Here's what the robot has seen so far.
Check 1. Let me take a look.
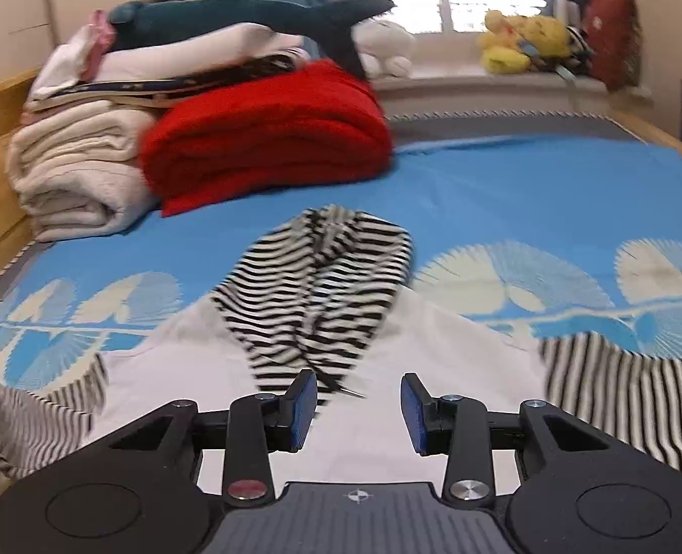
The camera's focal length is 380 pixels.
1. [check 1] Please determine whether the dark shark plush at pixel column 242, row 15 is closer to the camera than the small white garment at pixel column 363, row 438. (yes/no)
No.
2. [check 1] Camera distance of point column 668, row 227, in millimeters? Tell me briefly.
It's about 455 millimetres away.
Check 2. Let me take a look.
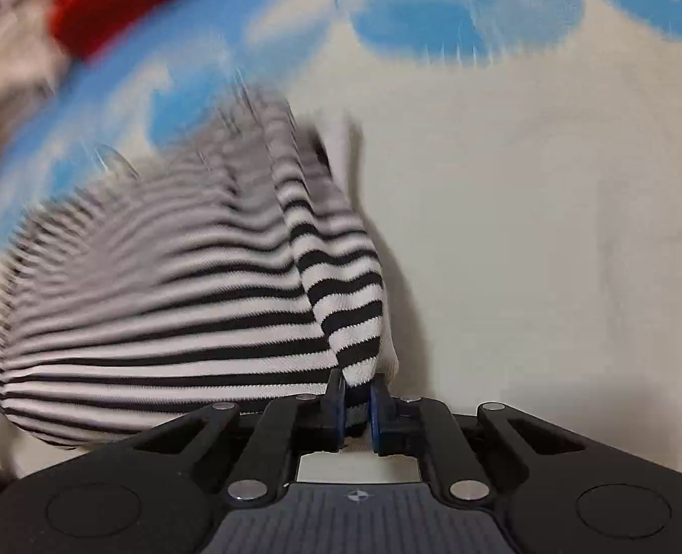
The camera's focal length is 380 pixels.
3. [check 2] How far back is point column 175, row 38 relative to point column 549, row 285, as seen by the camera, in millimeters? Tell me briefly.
Roughly 358 millimetres farther from the camera.
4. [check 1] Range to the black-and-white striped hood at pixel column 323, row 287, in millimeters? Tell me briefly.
The black-and-white striped hood at pixel column 323, row 287 sits about 480 millimetres away.
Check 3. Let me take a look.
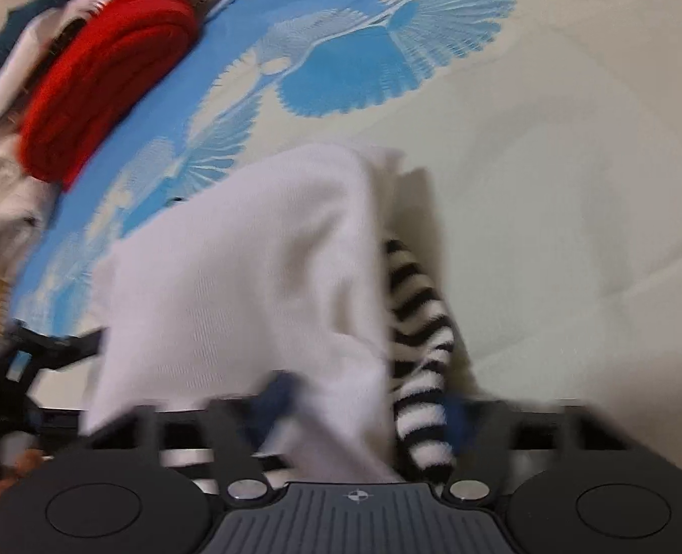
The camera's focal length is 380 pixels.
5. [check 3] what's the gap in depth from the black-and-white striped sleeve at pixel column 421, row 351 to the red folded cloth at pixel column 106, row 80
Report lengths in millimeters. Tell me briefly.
The red folded cloth at pixel column 106, row 80 is farther by 488 millimetres.
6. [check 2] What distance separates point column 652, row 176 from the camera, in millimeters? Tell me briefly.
Somewhere near 192 millimetres.
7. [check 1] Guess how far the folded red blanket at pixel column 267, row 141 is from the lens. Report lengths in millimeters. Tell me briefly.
Depth: 729 millimetres.
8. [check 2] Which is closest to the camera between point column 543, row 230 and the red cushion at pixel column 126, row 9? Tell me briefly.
Point column 543, row 230, by the look of it.
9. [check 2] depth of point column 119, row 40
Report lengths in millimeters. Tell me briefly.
It's roughly 705 millimetres from the lens.
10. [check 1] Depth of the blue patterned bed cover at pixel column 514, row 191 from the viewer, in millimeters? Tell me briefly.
About 629 millimetres.
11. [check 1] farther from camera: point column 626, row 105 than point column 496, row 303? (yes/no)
Yes.
